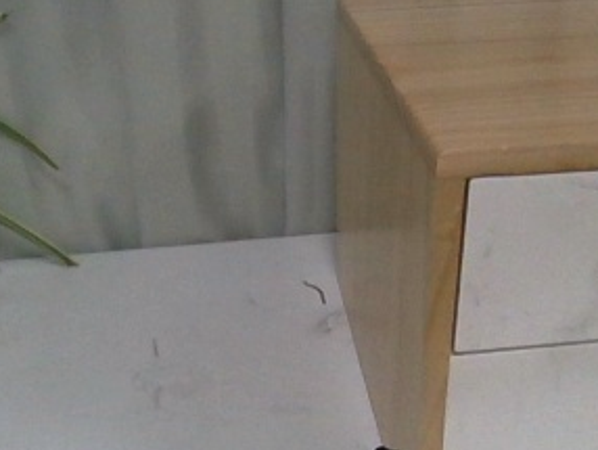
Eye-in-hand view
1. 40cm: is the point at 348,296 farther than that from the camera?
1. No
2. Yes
2
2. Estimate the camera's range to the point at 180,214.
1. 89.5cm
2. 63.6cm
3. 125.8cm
2
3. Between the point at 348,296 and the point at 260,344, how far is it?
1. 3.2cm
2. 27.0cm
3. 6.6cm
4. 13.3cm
3
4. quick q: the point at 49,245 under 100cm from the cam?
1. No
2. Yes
2
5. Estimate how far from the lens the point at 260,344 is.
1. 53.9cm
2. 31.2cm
1
